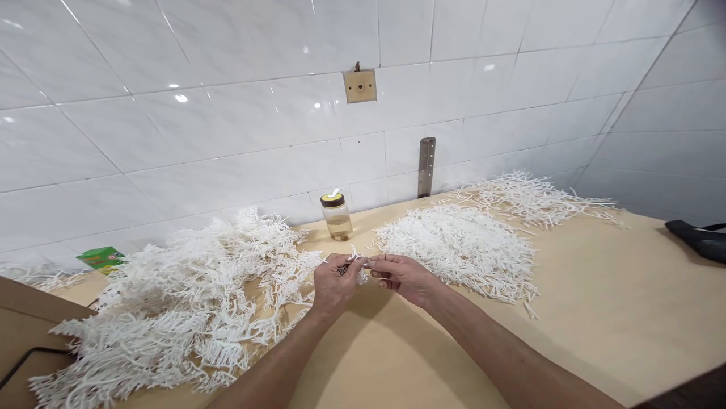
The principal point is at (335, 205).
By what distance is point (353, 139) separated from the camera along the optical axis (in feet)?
1.841

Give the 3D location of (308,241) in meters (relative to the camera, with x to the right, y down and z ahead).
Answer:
(-0.086, 0.154, 0.580)

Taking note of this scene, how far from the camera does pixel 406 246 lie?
43.7cm

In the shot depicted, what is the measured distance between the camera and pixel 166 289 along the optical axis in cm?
35.2

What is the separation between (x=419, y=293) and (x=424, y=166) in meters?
0.586

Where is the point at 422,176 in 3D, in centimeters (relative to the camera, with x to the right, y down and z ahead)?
(34.4, -15.0, 70.4)

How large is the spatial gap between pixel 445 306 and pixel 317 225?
45.9 cm

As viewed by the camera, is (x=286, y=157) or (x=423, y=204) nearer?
(x=286, y=157)

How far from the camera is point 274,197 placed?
0.614 m

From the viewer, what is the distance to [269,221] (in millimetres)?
584

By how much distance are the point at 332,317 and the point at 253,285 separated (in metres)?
0.256

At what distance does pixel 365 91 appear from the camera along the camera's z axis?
0.493 meters

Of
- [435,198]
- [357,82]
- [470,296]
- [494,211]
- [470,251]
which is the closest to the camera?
[470,296]

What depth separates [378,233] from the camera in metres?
0.539

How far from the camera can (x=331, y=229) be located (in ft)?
1.772

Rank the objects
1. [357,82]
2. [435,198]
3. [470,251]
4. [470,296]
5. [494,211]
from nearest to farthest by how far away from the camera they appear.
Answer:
[470,296]
[470,251]
[357,82]
[494,211]
[435,198]

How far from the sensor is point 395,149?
0.617m

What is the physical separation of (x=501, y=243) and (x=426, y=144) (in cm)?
44.7

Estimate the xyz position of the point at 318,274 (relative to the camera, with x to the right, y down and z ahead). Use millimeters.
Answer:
(-28, 157, 309)

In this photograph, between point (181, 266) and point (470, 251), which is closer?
point (181, 266)

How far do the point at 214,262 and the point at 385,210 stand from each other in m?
0.565

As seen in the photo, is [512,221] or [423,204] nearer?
[512,221]

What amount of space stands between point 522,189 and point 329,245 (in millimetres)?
669
